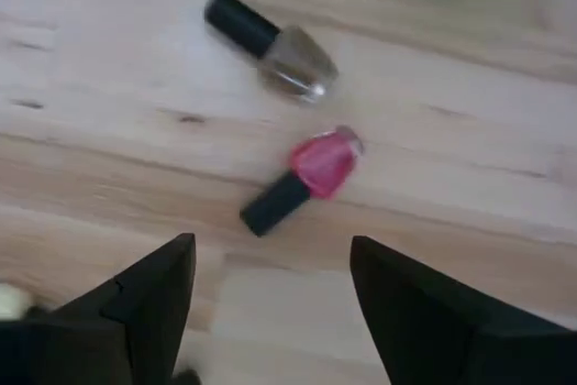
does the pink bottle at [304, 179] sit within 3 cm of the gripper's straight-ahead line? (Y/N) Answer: Y.
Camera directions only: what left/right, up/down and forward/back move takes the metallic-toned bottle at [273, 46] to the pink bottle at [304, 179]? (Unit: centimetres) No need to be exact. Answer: right: 1, down: 6, forward: 0
